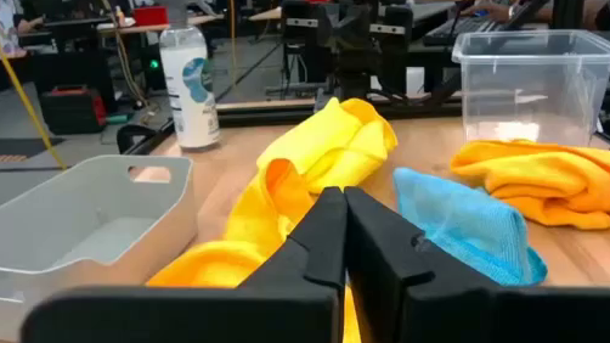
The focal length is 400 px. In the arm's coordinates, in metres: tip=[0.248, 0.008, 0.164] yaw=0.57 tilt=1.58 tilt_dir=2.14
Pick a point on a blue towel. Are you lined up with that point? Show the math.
Blue towel: at (473, 225)
Spot straight below the gripper: below the picture
Error right in the picture ≈ 0.108 m
Error up in the picture ≈ 0.169 m
Picture right, in the arm's axes = (cos(yaw), sin(yaw)) = (cos(0.57), sin(0.57)) = (0.842, 0.540)
Picture up, in the arm's axes = (-sin(yaw), cos(yaw)) = (-0.540, 0.842)
Move = error right * picture right + error up * picture up = 0.108 * (0.842, 0.540) + 0.169 * (-0.540, 0.842) = (0.000, 0.201) m
Target = tip + move = (0.248, 0.008) + (0.000, 0.201) = (0.248, 0.209) m
Distance to move = sqrt(0.000^2 + 0.201^2) = 0.201 m
Lined up (within 0.02 m)? 0.201 >= 0.02, so no
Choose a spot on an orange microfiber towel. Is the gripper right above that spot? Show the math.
Orange microfiber towel: at (568, 184)
Spot straight below the gripper: below the picture
Error right in the picture ≈ 0.232 m
Error up in the picture ≈ 0.249 m
Picture right, in the arm's axes = (cos(yaw), sin(yaw)) = (cos(0.57), sin(0.57)) = (0.842, 0.540)
Picture up, in the arm's axes = (-sin(yaw), cos(yaw)) = (-0.540, 0.842)
Move = error right * picture right + error up * picture up = 0.232 * (0.842, 0.540) + 0.249 * (-0.540, 0.842) = (0.061, 0.335) m
Target = tip + move = (0.248, 0.008) + (0.061, 0.335) = (0.309, 0.343) m
Distance to move = sqrt(0.061^2 + 0.335^2) = 0.341 m
Lined up (within 0.02 m)? 0.341 >= 0.02, so no
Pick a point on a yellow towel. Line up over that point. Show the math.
Yellow towel: at (333, 150)
Spot straight below the gripper: below the picture
Error right in the picture ≈ 0.011 m
Error up in the picture ≈ 0.386 m
Picture right, in the arm's axes = (cos(yaw), sin(yaw)) = (cos(0.57), sin(0.57)) = (0.842, 0.540)
Picture up, in the arm's axes = (-sin(yaw), cos(yaw)) = (-0.540, 0.842)
Move = error right * picture right + error up * picture up = 0.011 * (0.842, 0.540) + 0.386 * (-0.540, 0.842) = (-0.199, 0.331) m
Target = tip + move = (0.248, 0.008) + (-0.199, 0.331) = (0.049, 0.339) m
Distance to move = sqrt((-0.199)^2 + 0.331^2) = 0.386 m
Lined up already (within 0.02 m)? 0.386 >= 0.02, so no
